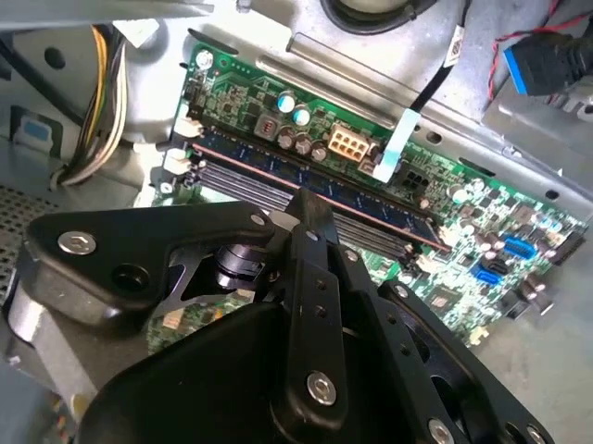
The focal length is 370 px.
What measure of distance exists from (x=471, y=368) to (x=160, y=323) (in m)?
0.221

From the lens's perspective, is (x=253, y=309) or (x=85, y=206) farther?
(x=85, y=206)

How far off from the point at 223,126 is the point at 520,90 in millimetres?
138

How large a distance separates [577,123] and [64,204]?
228mm

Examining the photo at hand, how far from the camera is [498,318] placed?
0.257 meters

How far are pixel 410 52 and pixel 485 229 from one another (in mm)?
113

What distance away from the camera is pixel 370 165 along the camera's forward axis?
19.0 cm

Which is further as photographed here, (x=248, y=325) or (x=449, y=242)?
(x=449, y=242)

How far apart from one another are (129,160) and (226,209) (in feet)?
0.426

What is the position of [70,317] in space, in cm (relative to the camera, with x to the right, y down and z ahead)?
(-4.0, 1.7, 6.5)

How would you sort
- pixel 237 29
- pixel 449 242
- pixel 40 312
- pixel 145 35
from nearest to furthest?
pixel 40 312, pixel 145 35, pixel 237 29, pixel 449 242

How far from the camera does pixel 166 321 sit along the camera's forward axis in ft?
0.809

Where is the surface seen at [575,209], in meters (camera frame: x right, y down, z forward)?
(0.168, -0.007, 0.218)

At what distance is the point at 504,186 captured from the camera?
20.6cm

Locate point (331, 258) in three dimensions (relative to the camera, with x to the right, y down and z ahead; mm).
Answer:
(12, 12, 121)

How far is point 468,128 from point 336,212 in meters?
0.087

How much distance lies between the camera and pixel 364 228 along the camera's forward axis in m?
0.212

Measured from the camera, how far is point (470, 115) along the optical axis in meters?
0.200

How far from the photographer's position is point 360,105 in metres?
0.192

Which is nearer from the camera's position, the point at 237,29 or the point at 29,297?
the point at 29,297

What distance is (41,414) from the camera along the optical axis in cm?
19.1

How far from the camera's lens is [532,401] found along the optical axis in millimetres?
217

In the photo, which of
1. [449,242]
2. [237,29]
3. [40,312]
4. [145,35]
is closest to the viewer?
[40,312]
